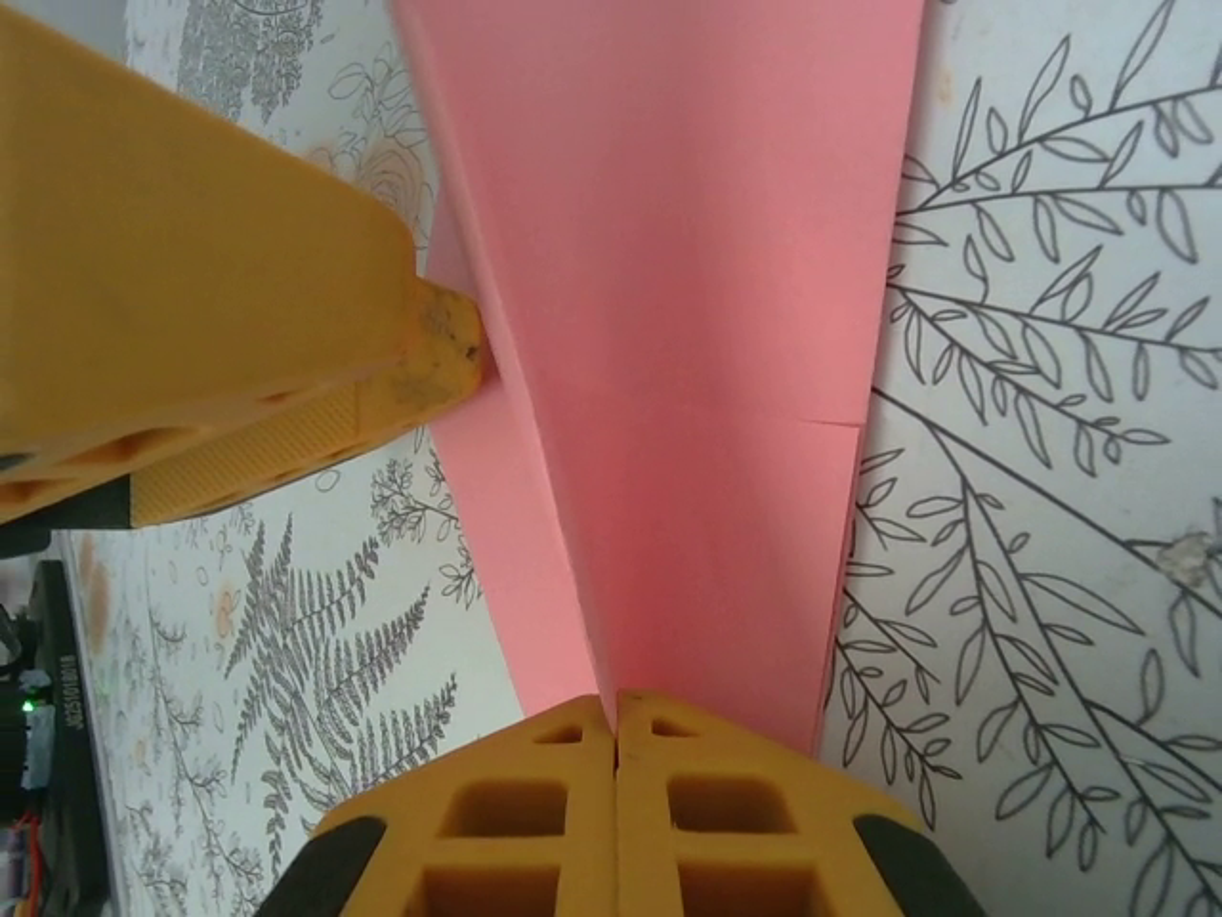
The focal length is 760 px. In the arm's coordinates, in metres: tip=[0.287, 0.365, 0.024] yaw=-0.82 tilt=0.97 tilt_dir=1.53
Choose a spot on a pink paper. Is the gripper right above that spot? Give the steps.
Pink paper: pixel (673, 172)
Where the gripper would land: (663, 722)
Offset right in the picture ≈ 0.007 m
Offset up in the picture ≈ 0.074 m
Picture right, in the arm's axes = (cos(yaw), sin(yaw)) = (cos(-0.82), sin(-0.82)) = (0.682, -0.731)
Picture up, in the arm's axes = (-sin(yaw), cos(yaw)) = (0.731, 0.682)
Move = offset right × picture right + offset up × picture up = 0.007 × (0.682, -0.731) + 0.074 × (0.731, 0.682) = (0.059, 0.045) m
New position = tip + move = (0.287, 0.365) + (0.059, 0.045) = (0.346, 0.410) m
Distance to move = √(0.059² + 0.045²) = 0.074 m
Lined up (within 0.02 m)? 0.074 ≥ 0.02, so no
